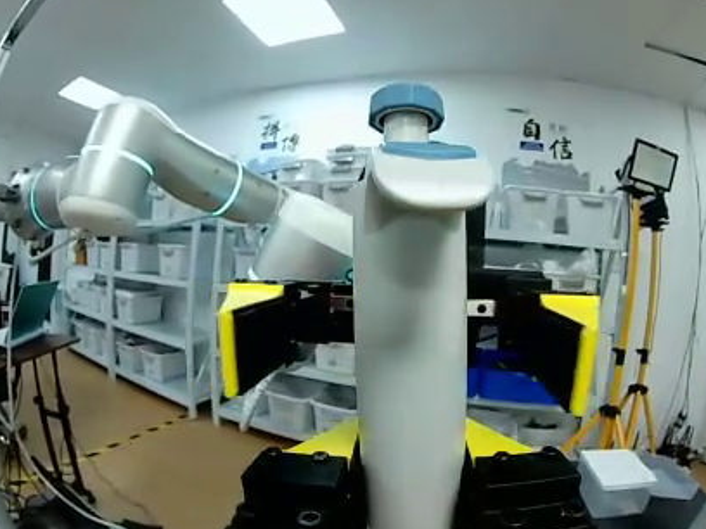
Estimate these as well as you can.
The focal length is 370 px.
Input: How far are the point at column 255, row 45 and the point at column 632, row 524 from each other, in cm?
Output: 299.9 cm
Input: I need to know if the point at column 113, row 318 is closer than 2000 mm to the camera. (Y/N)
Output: N
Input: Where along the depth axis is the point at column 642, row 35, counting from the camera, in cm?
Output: 129.6 cm
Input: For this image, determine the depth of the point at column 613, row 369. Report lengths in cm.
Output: 134.8 cm
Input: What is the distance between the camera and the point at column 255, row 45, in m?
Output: 2.257 m
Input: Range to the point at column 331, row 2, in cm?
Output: 175.6 cm
